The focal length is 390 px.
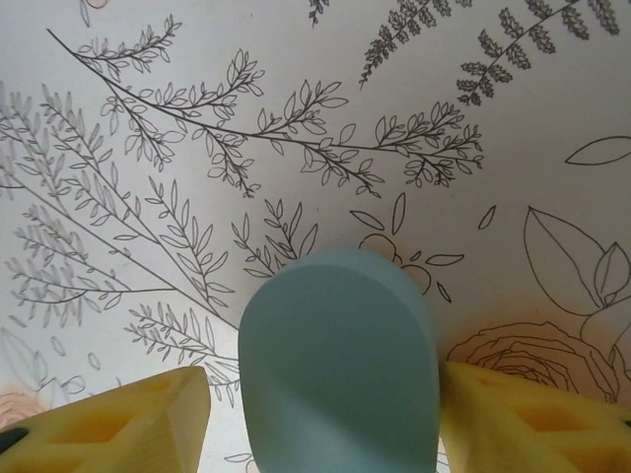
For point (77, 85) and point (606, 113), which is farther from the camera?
point (77, 85)

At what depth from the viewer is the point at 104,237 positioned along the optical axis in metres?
0.12

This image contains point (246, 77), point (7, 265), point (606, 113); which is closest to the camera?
point (606, 113)

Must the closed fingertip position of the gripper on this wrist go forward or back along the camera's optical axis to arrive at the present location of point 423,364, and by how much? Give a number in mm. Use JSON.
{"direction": "back", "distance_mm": 18}

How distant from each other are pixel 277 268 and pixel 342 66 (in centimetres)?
5.2

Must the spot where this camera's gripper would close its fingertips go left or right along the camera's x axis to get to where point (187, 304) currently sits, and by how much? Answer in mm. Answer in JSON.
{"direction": "left", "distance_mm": 39}

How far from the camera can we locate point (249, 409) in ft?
0.28

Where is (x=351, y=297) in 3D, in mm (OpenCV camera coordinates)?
(6, 12, 76)

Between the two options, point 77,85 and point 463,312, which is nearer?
point 463,312

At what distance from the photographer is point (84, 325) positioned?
0.412 ft

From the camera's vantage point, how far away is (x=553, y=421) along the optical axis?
0.230 feet

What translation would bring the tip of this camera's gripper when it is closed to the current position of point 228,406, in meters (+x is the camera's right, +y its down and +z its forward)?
(-0.028, 0.015, 0.020)

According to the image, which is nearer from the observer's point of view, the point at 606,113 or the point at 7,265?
the point at 606,113

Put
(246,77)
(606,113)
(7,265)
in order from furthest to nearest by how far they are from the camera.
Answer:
(7,265)
(246,77)
(606,113)

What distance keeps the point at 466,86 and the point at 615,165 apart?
0.03 meters

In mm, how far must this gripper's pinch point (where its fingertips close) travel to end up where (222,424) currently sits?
43

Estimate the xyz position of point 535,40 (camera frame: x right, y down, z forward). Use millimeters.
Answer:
(43, -39, 75)

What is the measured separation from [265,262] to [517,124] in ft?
0.22

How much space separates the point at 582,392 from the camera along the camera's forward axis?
0.08 meters

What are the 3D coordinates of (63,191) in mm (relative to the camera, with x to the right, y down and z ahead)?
(-79, -14, 118)

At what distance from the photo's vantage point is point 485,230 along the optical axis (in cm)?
8.4

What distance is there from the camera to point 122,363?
12.3 cm

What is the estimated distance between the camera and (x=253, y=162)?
98 mm

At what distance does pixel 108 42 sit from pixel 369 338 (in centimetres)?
10.3

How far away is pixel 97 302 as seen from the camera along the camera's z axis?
122 mm

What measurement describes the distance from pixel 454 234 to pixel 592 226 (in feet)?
0.09

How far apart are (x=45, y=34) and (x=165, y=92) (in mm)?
43
